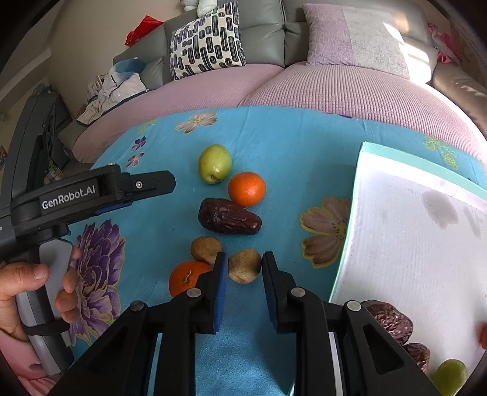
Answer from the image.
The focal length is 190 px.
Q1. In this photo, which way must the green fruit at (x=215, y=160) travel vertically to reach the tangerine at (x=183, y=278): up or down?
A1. down

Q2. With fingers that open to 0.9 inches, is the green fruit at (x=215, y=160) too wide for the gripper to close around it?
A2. yes

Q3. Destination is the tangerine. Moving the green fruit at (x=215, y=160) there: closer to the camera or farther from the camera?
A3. closer

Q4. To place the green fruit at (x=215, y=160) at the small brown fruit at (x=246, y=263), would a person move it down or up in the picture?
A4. down

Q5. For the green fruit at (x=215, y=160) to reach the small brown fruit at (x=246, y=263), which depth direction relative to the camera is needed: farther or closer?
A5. closer

